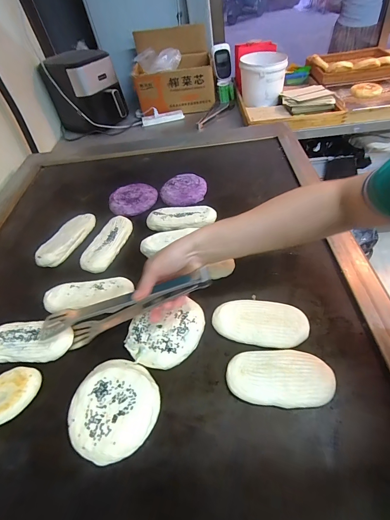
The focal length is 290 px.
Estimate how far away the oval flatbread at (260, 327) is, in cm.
45.6
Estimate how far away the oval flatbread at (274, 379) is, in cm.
39.7
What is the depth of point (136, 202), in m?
0.713
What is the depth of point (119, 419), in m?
0.378
